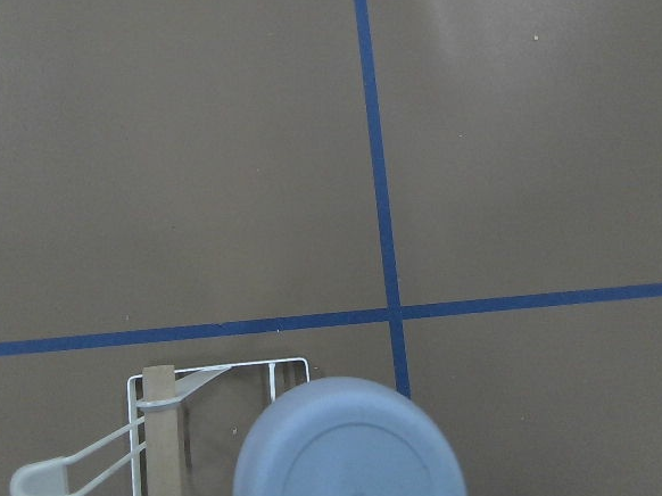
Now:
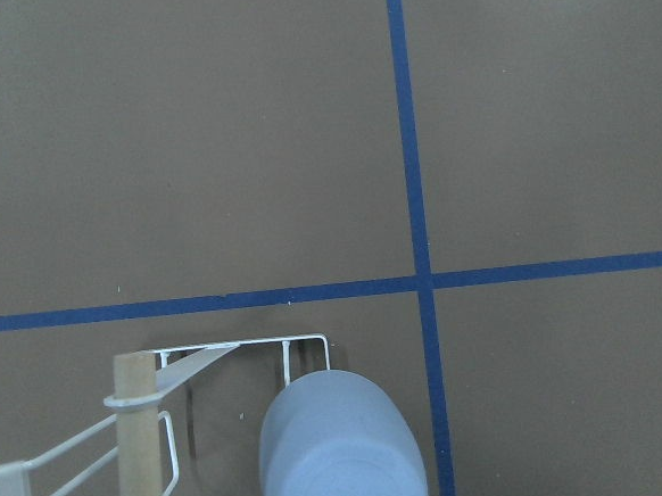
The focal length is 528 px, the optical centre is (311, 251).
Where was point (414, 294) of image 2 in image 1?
[386, 323]
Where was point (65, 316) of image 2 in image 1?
[76, 341]
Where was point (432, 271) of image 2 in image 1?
[402, 304]
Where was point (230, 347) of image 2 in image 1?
[223, 369]
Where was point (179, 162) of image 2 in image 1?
[182, 206]
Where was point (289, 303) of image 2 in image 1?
[278, 330]
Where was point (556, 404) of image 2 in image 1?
[508, 421]
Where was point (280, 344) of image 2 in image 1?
[267, 366]
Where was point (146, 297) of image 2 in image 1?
[149, 325]
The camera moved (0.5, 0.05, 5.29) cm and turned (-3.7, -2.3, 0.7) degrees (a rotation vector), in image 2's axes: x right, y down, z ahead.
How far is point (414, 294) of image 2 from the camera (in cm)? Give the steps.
Match in image 1: (386, 323)
Lens distortion: small
With the camera's turn undone = (386, 323) rotated by (3.7, 2.3, -0.7) degrees = (408, 288)
Parallax in x = 408 - 414 = -6 px, too small to triangulate
Depth by eye ~ 34.7 cm
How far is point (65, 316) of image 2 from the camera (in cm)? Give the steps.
Match in image 1: (76, 341)
Lens distortion: small
With the camera's turn undone = (76, 341) rotated by (3.7, 2.3, -0.7) degrees = (104, 308)
Parallax in x = 104 - 65 = 39 px
Pixels from centre = 104 - 311 = -207 px
Depth = (focal length * move right - pixels from centre * move ahead) / parallax = (528 * 0.5 - (-207) * 5.29) / 39 = (264 - (-1095.03)) / 39 = 1359.03 / 39 = 34.8 cm
